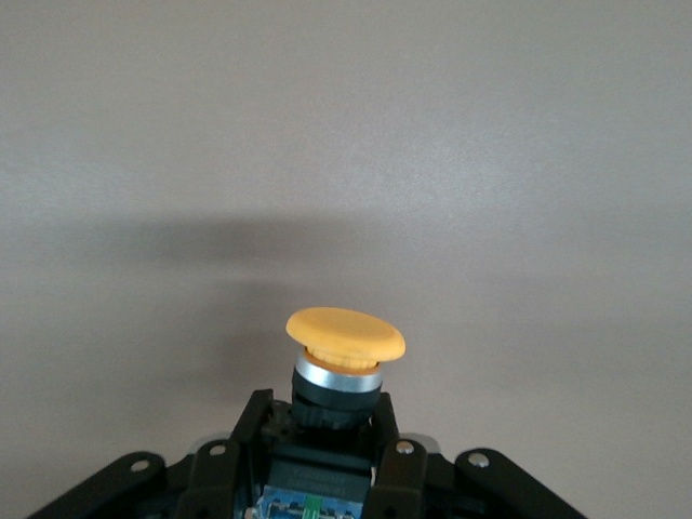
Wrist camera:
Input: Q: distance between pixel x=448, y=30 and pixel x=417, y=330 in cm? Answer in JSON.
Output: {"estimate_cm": 19.2}
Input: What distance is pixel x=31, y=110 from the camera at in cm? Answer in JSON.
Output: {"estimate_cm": 26.2}
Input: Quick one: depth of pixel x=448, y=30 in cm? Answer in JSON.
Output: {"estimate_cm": 25.8}
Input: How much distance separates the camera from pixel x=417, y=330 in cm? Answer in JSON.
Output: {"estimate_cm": 28.3}
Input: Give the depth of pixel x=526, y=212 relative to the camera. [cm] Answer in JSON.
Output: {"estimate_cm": 27.3}
